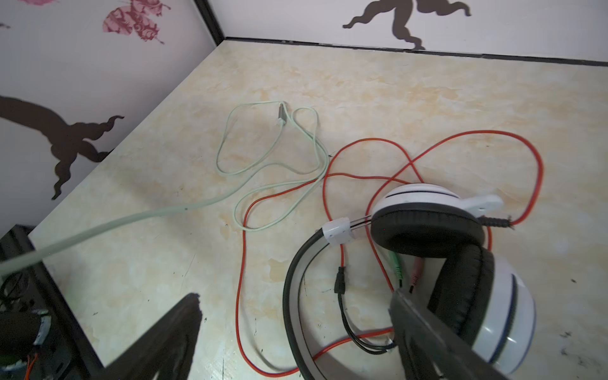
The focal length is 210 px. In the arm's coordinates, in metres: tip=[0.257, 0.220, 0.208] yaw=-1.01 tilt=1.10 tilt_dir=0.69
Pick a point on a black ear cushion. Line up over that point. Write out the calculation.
Black ear cushion: at (459, 301)
Going straight down, the gripper lands at: (334, 326)
Error right in the image ≈ 0.102 m
Error up in the image ≈ 0.008 m
Image right, in the arm's axes = (cos(yaw), sin(yaw)) = (cos(-1.01), sin(-1.01)) = (0.532, -0.847)
Image up, in the arm's axes = (-sin(yaw), cos(yaw)) = (0.847, 0.532)
Move = error right × image right + error up × image up = 0.102 × (0.532, -0.847) + 0.008 × (0.847, 0.532) = (0.061, -0.082) m
Goal = tip + move = (0.257, 0.220) + (0.061, -0.082) = (0.318, 0.138) m
Distance to move = √(0.061² + (-0.082)²) = 0.102 m
Lined up already (within 0.02 m)? 0.102 ≥ 0.02, so no
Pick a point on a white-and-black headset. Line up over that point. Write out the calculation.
White-and-black headset: at (425, 223)
Going straight down, the gripper lands at: (334, 326)
Error right in the image ≈ 0.097 m
Error up in the image ≈ 0.066 m
Image right, in the arm's axes = (cos(yaw), sin(yaw)) = (cos(-1.01), sin(-1.01)) = (0.532, -0.847)
Image up, in the arm's axes = (-sin(yaw), cos(yaw)) = (0.847, 0.532)
Move = error right × image right + error up × image up = 0.097 × (0.532, -0.847) + 0.066 × (0.847, 0.532) = (0.108, -0.047) m
Goal = tip + move = (0.257, 0.220) + (0.108, -0.047) = (0.365, 0.173) m
Distance to move = √(0.108² + (-0.047)²) = 0.118 m
Lined up already (within 0.02 m)? 0.118 ≥ 0.02, so no
